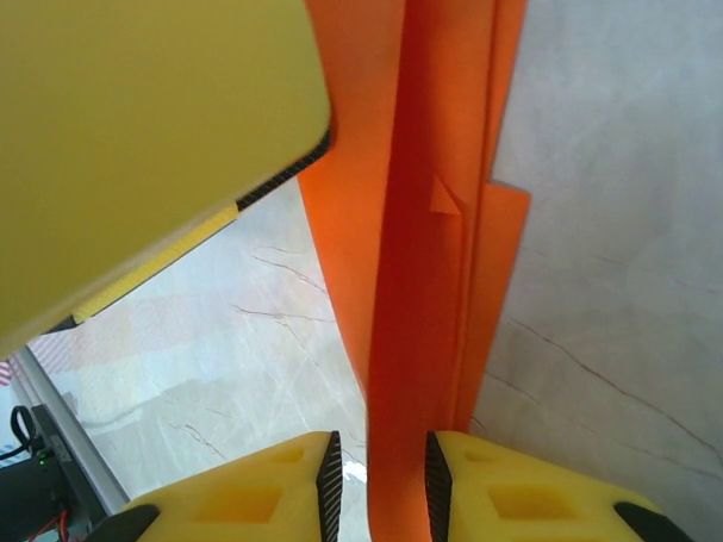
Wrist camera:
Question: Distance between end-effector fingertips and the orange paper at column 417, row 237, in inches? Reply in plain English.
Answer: The gap between the jaw tips and the orange paper at column 417, row 237 is about 1.7 inches.

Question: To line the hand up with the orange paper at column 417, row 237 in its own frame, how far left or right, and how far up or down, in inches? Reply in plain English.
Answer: To center the orange paper at column 417, row 237 on the tool axis, the gripper moves 0.2 inches right and 1.6 inches up.

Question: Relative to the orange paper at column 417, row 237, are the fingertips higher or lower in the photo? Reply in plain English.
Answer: In the photo, the fingertips appear lower than the orange paper at column 417, row 237.

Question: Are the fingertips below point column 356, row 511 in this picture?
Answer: No.

